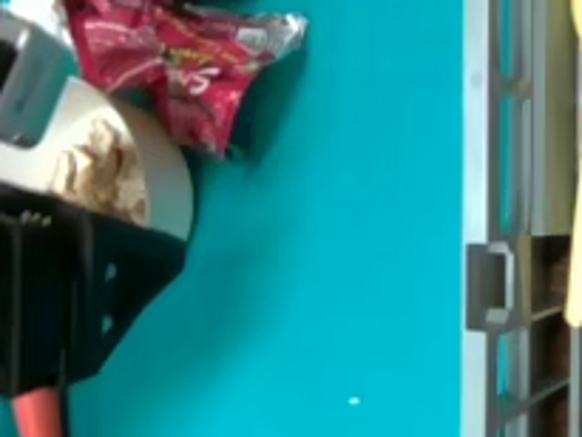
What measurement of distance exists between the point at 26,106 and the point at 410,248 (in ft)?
0.553

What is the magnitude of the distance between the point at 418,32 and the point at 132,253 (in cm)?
15.6

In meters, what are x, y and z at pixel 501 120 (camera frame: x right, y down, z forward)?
(0.071, -0.033, 0.305)

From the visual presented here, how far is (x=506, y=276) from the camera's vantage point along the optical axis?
313 mm

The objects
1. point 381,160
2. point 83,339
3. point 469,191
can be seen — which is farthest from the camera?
point 381,160

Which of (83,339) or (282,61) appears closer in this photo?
(83,339)

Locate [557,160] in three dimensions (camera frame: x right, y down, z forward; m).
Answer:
(0.100, -0.022, 0.336)

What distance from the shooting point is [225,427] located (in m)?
0.488

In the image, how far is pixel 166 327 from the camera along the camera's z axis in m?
0.508

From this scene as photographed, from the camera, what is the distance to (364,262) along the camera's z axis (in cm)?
43.5

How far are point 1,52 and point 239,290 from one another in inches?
7.02

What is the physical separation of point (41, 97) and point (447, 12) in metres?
0.171

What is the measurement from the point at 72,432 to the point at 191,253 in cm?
13.5

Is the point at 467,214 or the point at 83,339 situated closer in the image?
the point at 467,214

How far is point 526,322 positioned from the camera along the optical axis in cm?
32.5

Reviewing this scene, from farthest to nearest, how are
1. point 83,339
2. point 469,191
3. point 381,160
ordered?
1. point 381,160
2. point 83,339
3. point 469,191

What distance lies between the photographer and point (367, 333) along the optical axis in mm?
436

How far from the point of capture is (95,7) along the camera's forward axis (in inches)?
18.58

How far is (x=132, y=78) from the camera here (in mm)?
460

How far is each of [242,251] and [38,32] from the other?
0.161m

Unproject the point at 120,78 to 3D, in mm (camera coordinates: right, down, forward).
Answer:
(-76, -66, 463)

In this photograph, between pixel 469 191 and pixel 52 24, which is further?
pixel 52 24

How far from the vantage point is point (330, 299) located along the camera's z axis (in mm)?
448
